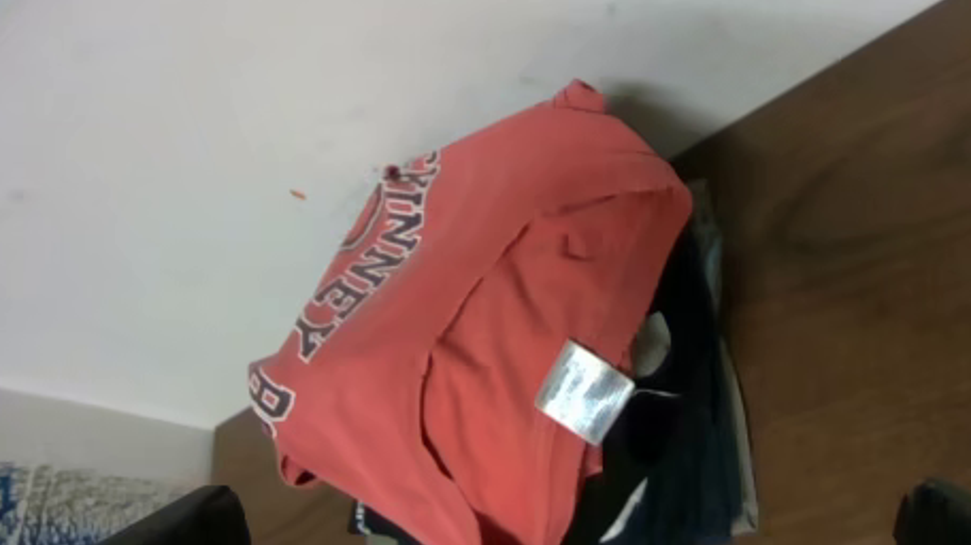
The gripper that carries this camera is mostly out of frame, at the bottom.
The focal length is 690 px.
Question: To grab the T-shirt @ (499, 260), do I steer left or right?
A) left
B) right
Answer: A) left

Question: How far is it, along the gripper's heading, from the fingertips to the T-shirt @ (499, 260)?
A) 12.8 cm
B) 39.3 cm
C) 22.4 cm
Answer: C) 22.4 cm

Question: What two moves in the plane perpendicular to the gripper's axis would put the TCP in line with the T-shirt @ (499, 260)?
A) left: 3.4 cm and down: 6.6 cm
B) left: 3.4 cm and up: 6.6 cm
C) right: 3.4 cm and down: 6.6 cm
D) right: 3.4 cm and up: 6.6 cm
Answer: A) left: 3.4 cm and down: 6.6 cm

